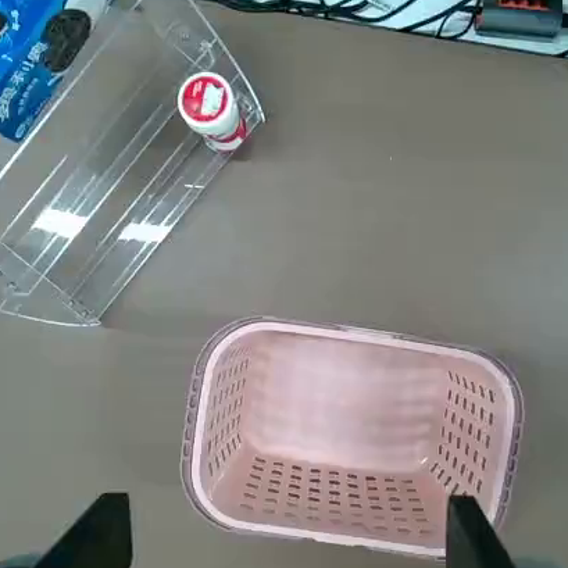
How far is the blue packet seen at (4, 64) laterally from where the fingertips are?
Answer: 220 mm to the left.
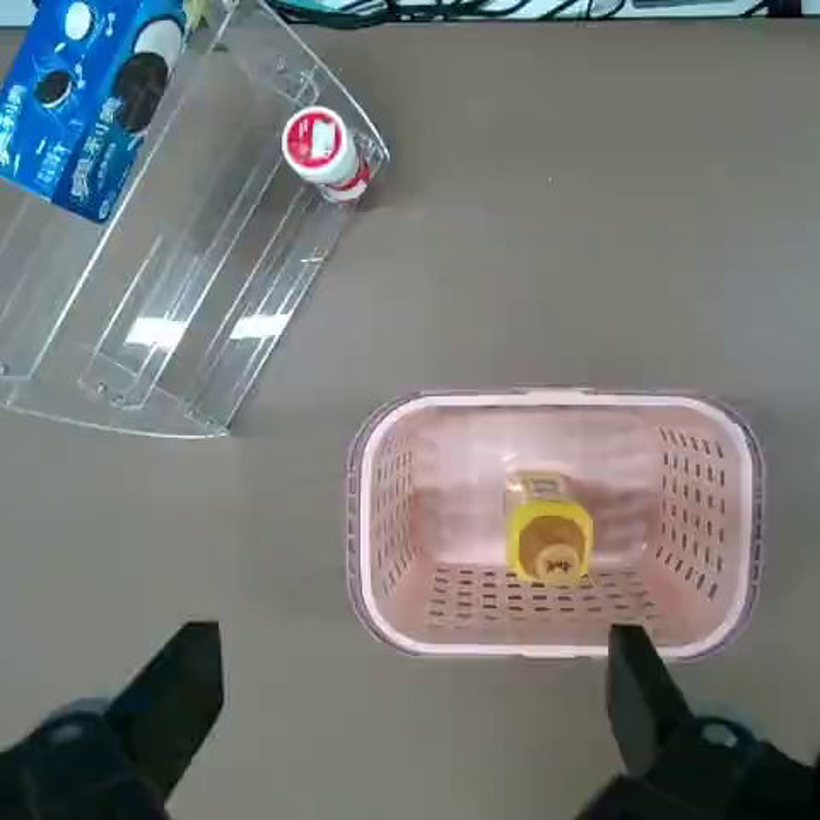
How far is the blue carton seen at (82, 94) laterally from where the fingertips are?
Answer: 215 mm to the left.
